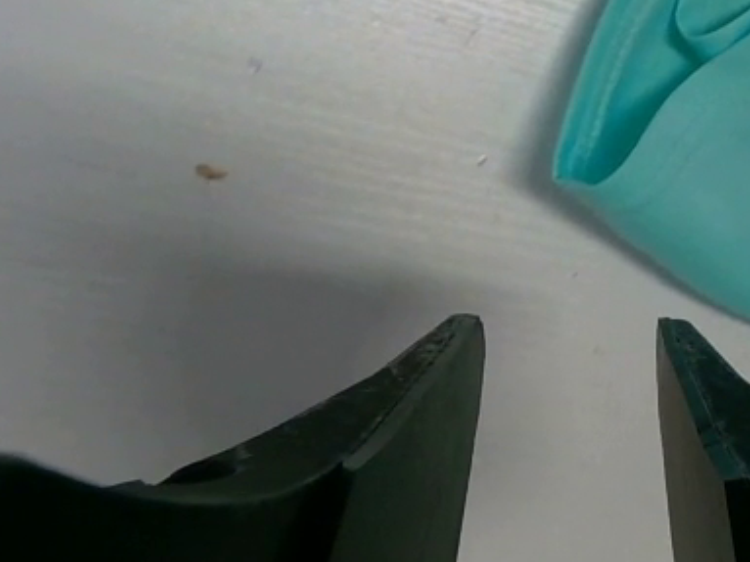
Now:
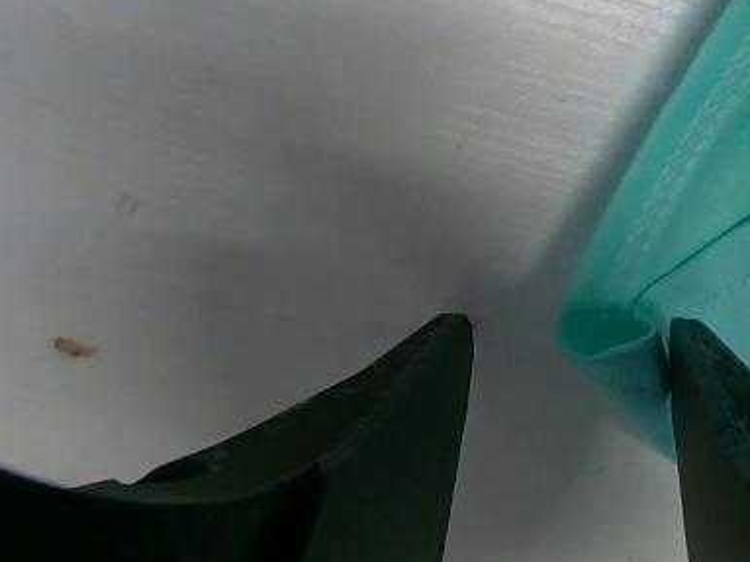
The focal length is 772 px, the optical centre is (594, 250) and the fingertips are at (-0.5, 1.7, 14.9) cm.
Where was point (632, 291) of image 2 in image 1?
[598, 132]
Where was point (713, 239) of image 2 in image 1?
[643, 97]
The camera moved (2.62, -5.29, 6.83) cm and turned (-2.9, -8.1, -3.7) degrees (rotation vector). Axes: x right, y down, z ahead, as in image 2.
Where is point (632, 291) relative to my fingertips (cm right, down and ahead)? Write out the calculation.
In image 1: (598, 132)
Lens distortion: small
Without the rotation = (598, 132) rotated by (2.9, 8.1, 3.7) degrees = (718, 94)
Parallax in y = 94 - 291 = -197 px
Pixels from centre = 94 - 250 = -156 px
Depth = (focal length * move down - pixels from centre * move ahead) / parallax = (772 * (-5.29) - (-156) * 6.83) / (-197) = (-4083.88 - (-1065.48)) / (-197) = -3018.4 / (-197) = 15.3 cm
Right of the camera = (x - centre x) * depth / focal length = (632 - 594) * 15.3 / 772 = 0.8 cm
Down from the camera = (y - centre y) * depth / focal length = (291 - 250) * 15.3 / 772 = 0.8 cm
Offset = (right, down, depth) - fingertips = (0.8, 0.8, 15.3) - (-0.5, 1.7, 14.9) = (1.3, -0.9, 0.4) cm
Between the fingers? maybe
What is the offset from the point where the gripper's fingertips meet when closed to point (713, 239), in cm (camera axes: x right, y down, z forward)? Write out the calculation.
In image 1: (643, 97)
Lens distortion: small
Without the rotation = (643, 97) rotated by (2.9, 8.1, 3.7) degrees = (767, 60)
Parallax in y = 60 - 239 = -179 px
Pixels from centre = 60 - 250 = -190 px
Depth = (focal length * move down - pixels from centre * move ahead) / parallax = (772 * (-5.29) - (-190) * 6.83) / (-179) = (-4083.88 - (-1297.7)) / (-179) = -2786.18 / (-179) = 15.6 cm
Right of the camera = (x - centre x) * depth / focal length = (713 - 594) * 15.6 / 772 = 2.4 cm
Down from the camera = (y - centre y) * depth / focal length = (239 - 250) * 15.6 / 772 = -0.2 cm
Offset = (right, down, depth) - fingertips = (2.4, -0.2, 15.6) - (-0.5, 1.7, 14.9) = (2.9, -1.9, 0.7) cm
Between the fingers? no
